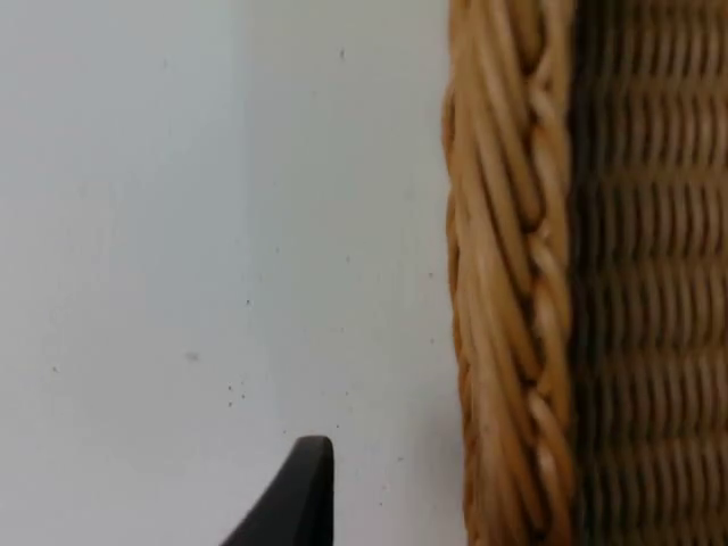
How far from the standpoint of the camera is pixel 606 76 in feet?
0.591

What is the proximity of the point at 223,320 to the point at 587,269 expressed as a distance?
0.303 ft

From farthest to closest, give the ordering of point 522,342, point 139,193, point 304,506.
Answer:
1. point 139,193
2. point 522,342
3. point 304,506

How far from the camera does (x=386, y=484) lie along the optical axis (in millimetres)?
181

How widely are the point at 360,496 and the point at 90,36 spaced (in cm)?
12.5

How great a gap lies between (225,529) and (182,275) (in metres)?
0.062

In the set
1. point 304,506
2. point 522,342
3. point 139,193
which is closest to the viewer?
point 304,506

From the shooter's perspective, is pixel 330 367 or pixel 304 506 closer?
pixel 304 506

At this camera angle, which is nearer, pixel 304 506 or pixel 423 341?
pixel 304 506

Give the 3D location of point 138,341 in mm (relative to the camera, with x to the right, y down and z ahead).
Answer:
(-53, 13, 161)

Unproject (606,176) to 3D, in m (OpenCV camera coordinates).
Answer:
(0.061, -0.028, 0.181)

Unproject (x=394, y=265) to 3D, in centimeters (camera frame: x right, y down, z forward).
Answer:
(0.7, -0.5, 17.9)

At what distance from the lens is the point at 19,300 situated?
0.152 metres

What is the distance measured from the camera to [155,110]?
0.158m

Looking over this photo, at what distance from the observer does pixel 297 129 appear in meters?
0.169

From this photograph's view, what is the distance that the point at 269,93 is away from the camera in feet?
0.544

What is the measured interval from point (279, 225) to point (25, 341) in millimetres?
61

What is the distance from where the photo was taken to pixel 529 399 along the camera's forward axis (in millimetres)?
132

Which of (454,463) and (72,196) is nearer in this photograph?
(72,196)

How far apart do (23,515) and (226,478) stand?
0.146 ft

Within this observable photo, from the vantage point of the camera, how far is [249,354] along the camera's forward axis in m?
0.169

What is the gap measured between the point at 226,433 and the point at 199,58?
88 millimetres

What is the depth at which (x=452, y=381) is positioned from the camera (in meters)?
0.186
